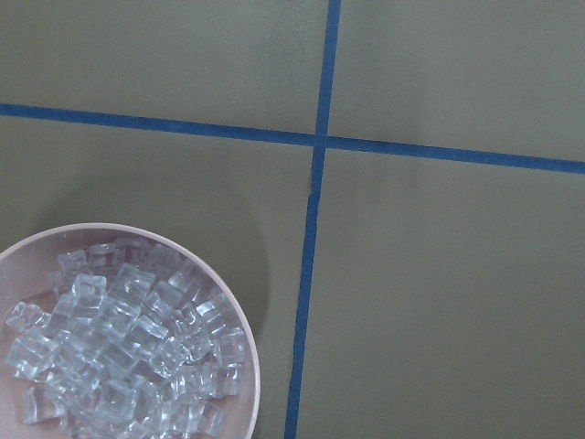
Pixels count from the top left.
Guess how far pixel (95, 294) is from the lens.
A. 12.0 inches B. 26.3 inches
A

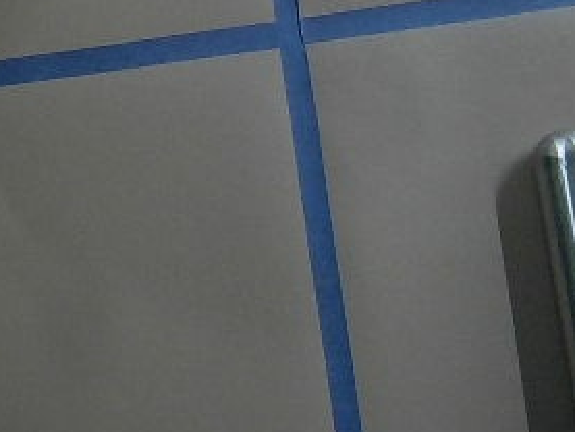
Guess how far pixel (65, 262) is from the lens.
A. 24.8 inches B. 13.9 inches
B

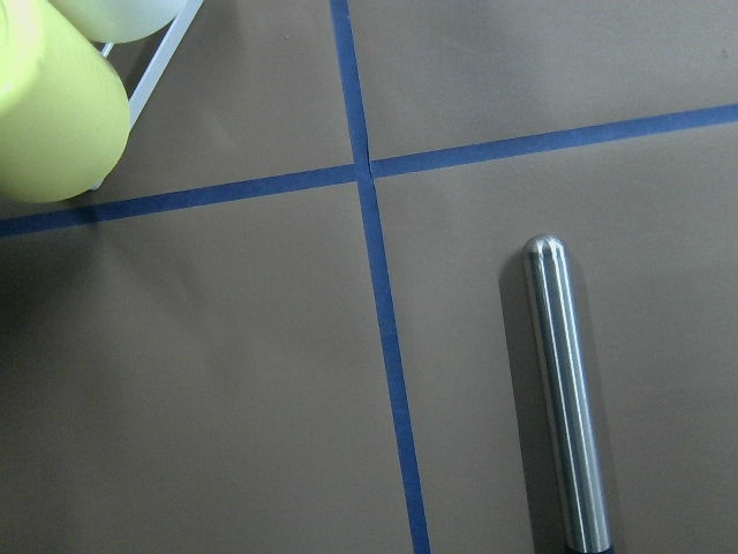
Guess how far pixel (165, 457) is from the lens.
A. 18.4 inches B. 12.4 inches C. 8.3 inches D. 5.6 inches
B

